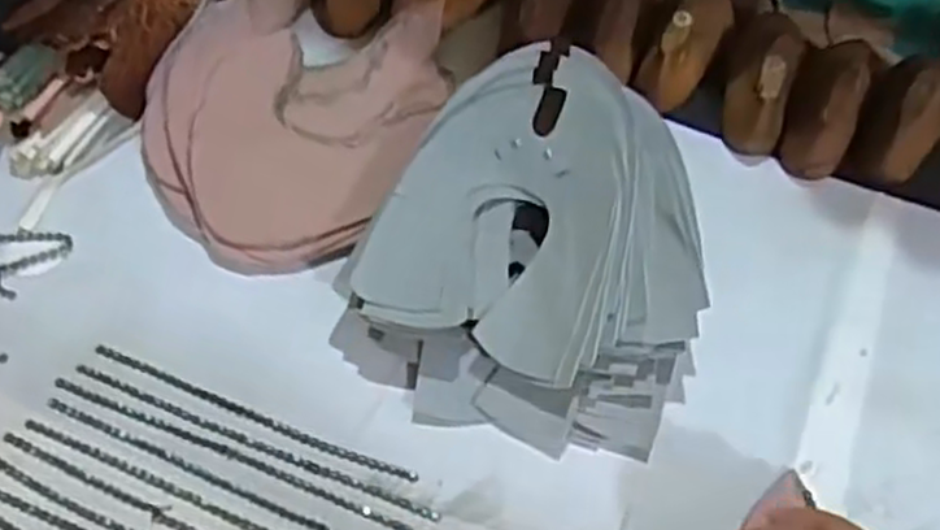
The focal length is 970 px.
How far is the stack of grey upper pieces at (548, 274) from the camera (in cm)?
55.4
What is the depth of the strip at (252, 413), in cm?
52.1
